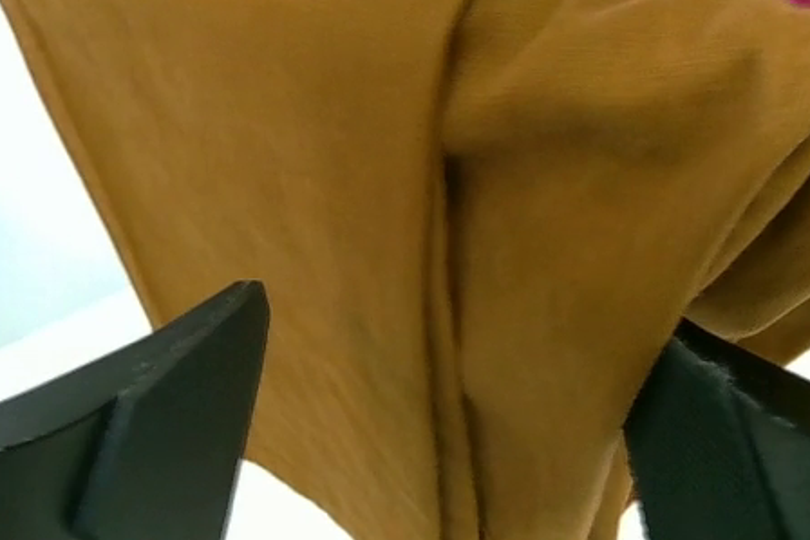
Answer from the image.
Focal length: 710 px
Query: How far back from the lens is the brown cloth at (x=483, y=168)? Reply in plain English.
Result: The brown cloth lies at roughly 0.117 m from the camera.
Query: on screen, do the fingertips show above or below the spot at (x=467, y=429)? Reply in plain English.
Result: The fingertips appear above the spot at (x=467, y=429) in the shot.
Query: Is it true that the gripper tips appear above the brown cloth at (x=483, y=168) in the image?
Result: No.
